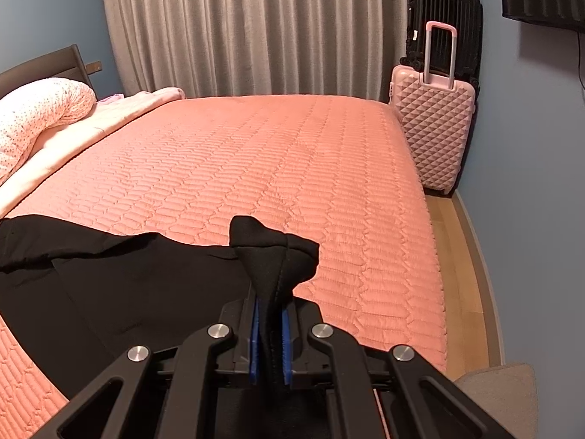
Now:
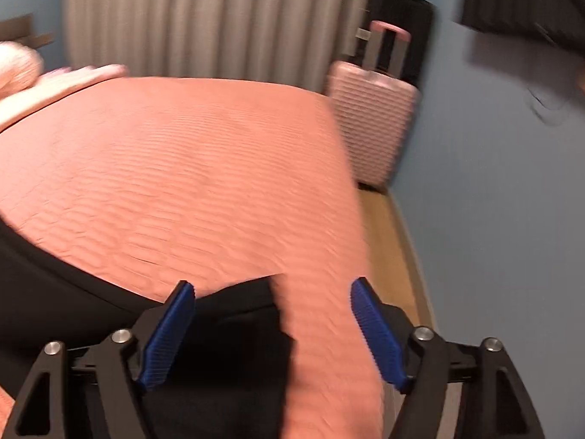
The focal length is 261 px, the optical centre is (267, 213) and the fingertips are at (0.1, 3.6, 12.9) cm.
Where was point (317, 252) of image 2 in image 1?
[394, 286]
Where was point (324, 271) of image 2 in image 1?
[401, 306]
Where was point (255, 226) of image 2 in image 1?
[335, 265]
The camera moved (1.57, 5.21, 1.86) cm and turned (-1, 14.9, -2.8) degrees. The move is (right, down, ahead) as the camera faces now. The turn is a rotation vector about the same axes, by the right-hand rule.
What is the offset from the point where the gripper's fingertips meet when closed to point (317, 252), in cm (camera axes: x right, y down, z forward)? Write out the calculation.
Match in image 1: (394, 286)
Lens distortion: too large to triangulate
Depth by eye ≈ 34.5 cm
Right of the camera ≈ 6.8 cm
Down from the camera ≈ 5.2 cm
From the fingertips = (right, down, depth) - fingertips = (6.8, 5.2, 34.5) - (0.1, 3.6, 12.9) = (6.7, 1.6, 21.6) cm
If I closed now, would that point be between the fingertips? no
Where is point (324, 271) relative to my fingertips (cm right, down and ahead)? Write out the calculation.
Match in image 1: (401, 306)
Lens distortion: too large to triangulate
Depth by eye ≈ 32.1 cm
Right of the camera ≈ 7.3 cm
Down from the camera ≈ 7.4 cm
From the fingertips = (right, down, depth) - fingertips = (7.3, 7.4, 32.1) - (0.1, 3.6, 12.9) = (7.2, 3.8, 19.2) cm
If I closed now, would that point be between the fingertips? no
